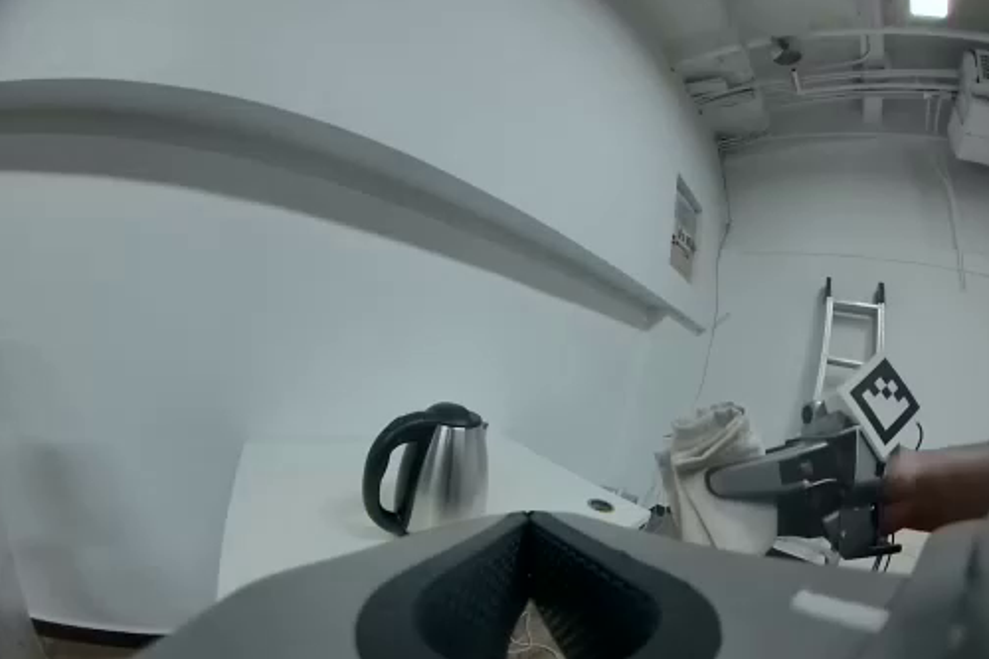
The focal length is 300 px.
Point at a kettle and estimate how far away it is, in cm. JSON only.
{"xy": [442, 487], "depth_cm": 40.3}
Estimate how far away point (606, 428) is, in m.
1.563
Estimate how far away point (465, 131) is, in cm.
60.4
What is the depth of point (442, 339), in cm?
85.8
